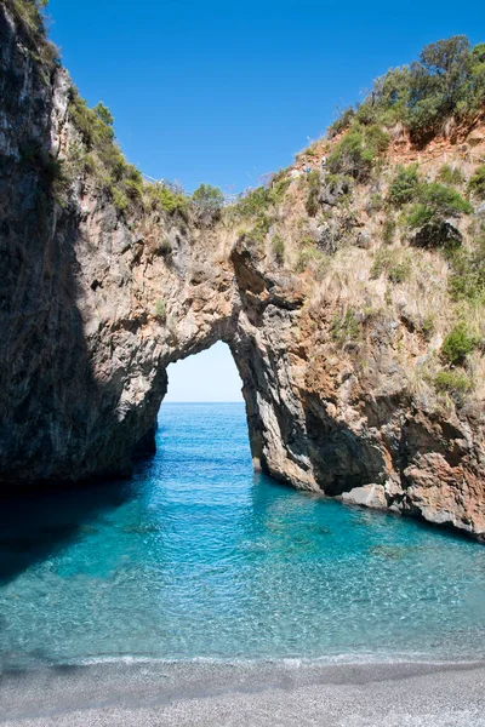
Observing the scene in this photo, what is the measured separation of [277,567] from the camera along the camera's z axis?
12.0 meters

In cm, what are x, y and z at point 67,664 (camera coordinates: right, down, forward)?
(-277, 477, 760)

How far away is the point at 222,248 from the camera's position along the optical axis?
21.7m

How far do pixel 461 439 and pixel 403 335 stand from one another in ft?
13.7

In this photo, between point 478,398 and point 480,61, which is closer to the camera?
point 478,398

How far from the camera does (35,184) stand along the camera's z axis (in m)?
12.9

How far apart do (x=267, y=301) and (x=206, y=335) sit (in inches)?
130

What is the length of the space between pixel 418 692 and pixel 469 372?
978 centimetres

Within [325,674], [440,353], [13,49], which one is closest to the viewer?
[325,674]

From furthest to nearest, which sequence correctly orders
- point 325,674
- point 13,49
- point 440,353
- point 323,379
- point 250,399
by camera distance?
point 250,399 > point 323,379 > point 440,353 > point 13,49 > point 325,674

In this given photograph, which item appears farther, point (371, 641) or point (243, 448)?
point (243, 448)

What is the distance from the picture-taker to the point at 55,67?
1509 cm

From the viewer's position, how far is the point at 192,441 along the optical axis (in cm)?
4212

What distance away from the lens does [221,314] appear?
21.9 m

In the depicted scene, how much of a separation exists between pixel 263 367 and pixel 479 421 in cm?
1043

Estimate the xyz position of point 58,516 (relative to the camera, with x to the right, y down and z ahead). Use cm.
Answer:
(-629, 525, 1644)

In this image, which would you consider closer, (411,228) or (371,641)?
(371,641)

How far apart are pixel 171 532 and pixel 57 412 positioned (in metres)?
6.44

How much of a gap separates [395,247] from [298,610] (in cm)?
1409

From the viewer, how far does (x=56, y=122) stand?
15188 mm

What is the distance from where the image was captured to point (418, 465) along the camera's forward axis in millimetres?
15609

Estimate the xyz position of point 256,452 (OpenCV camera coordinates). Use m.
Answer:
(0.78, 4.95, 26.67)

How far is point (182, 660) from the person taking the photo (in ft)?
25.7
